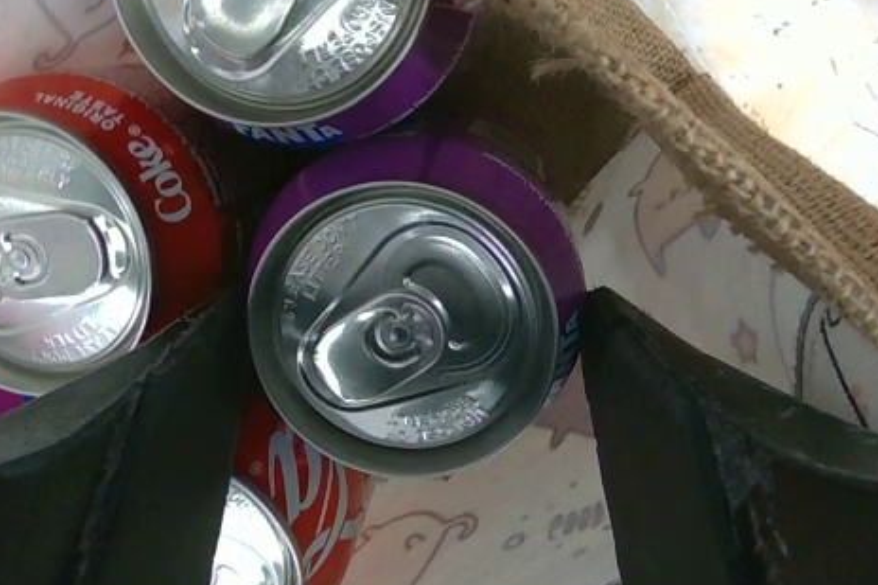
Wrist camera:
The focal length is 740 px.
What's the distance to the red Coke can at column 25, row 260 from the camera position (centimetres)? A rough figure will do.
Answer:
13 cm
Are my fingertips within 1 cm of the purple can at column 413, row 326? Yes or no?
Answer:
no
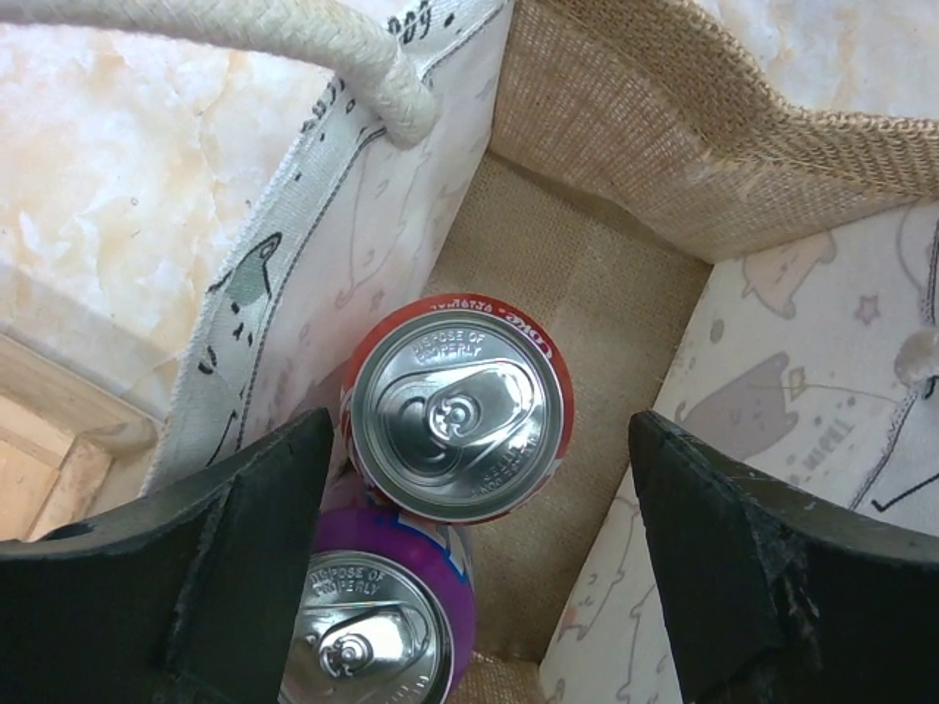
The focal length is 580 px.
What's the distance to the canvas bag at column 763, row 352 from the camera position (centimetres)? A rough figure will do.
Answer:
19 cm
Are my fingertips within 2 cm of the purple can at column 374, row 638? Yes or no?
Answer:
no
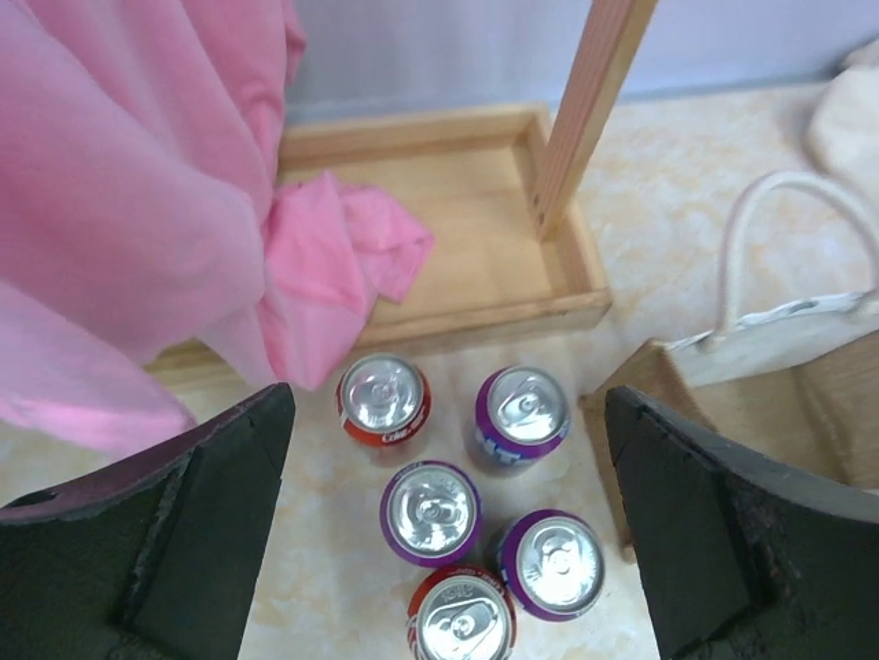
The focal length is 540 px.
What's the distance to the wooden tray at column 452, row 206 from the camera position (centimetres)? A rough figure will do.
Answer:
54 cm
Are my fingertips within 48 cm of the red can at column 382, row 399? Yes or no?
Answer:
yes
